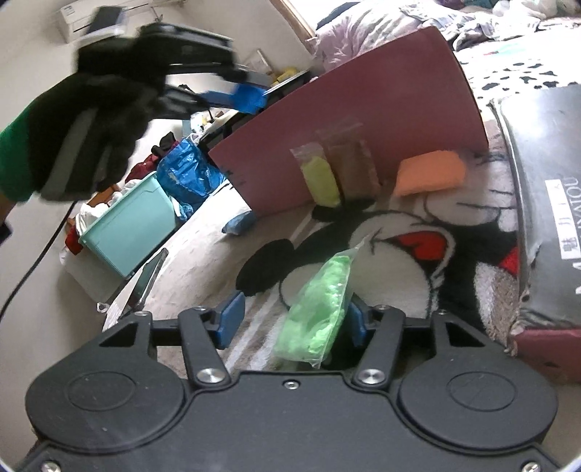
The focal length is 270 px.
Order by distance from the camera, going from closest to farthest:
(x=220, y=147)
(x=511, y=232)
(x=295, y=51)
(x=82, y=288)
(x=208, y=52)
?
(x=511, y=232), (x=208, y=52), (x=220, y=147), (x=82, y=288), (x=295, y=51)

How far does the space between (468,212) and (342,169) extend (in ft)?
0.36

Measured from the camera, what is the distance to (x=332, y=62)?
3.590 ft

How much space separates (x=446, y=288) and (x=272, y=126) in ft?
0.65

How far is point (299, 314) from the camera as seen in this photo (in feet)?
0.36

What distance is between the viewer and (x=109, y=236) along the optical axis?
3.266ft

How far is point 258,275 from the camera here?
0.23 metres

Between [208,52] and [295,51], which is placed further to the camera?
[295,51]

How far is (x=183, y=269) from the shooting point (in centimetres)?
35.5

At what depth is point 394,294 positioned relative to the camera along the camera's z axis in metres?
0.13

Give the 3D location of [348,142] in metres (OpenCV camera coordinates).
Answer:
(0.046, -0.075, 0.208)

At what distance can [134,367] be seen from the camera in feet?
0.17

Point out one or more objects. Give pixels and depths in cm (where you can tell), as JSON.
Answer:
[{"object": "black lidded box", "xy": [548, 203]}, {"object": "orange block", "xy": [430, 171], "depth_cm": 16.9}, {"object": "teal bin", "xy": [133, 225], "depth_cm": 107.5}, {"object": "yellow bag", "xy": [321, 177], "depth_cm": 23.1}, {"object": "brown bag", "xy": [354, 166], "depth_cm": 20.8}, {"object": "blue plastic bag", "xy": [189, 170], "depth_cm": 125.4}]

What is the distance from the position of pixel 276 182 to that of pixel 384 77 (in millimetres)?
155

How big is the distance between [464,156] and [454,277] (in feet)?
0.37

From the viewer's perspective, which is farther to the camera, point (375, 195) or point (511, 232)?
point (375, 195)

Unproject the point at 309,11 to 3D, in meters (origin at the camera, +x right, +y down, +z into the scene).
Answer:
(0.120, -1.529, 1.374)

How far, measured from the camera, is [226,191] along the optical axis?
2.023 feet
